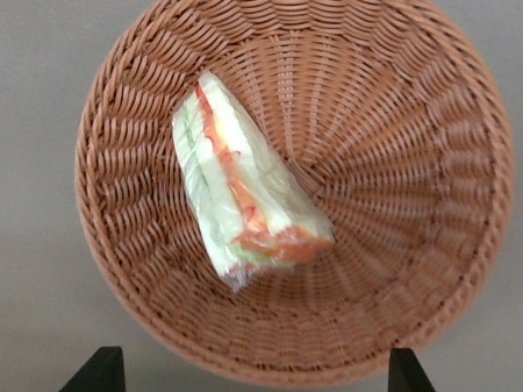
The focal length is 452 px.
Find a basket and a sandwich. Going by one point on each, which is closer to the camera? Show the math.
Basket: at (407, 156), depth ≈ 32.6 cm
Sandwich: at (243, 186), depth ≈ 24.9 cm
Depths: 24.9 < 32.6
Closer: sandwich
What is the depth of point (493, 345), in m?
0.386
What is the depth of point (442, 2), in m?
0.319
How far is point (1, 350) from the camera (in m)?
0.398
